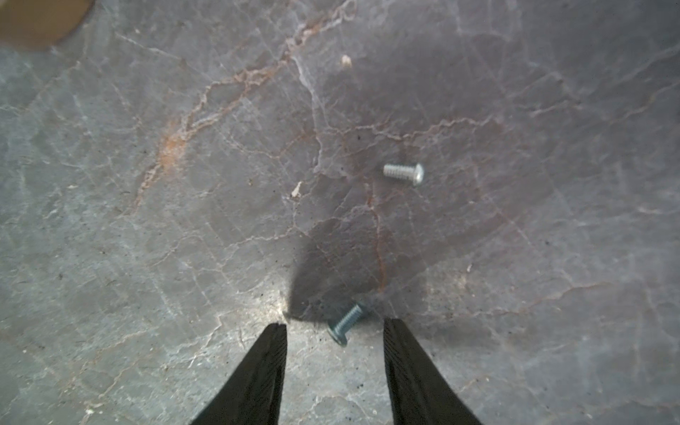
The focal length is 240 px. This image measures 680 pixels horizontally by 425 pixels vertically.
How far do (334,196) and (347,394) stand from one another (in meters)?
0.087

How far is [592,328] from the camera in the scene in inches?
3.62

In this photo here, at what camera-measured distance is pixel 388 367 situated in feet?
0.291

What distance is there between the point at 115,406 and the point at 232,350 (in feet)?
0.275

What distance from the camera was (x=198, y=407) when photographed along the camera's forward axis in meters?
0.125

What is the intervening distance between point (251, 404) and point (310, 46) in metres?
0.106

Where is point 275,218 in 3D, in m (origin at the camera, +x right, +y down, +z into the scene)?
(-0.025, 0.005, 0.100)

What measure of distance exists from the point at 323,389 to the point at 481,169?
113mm

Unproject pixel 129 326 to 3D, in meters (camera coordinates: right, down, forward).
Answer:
(-0.104, 0.058, 0.121)

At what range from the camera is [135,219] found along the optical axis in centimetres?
10.9

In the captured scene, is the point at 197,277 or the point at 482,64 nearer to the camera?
the point at 482,64

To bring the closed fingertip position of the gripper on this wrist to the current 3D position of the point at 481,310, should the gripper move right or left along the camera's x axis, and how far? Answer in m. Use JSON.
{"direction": "right", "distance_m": 0.059}

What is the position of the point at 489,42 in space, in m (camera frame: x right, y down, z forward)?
(0.052, -0.051, 0.080)

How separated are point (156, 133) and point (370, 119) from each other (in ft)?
0.293

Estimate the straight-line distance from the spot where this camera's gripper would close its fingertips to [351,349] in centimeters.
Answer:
1.6

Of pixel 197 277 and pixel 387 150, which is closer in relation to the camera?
pixel 387 150

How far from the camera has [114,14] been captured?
0.308 ft

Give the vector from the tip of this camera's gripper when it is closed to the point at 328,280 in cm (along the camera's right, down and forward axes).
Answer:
(-0.3, -2.0, 0.7)

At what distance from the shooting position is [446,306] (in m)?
0.098

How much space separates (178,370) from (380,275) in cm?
11.5

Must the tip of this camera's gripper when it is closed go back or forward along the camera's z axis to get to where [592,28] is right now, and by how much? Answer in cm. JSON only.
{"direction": "back", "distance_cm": 2.0}

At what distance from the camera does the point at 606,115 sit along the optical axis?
7.9 centimetres

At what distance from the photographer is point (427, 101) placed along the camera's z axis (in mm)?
85

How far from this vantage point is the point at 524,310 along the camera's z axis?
0.309ft
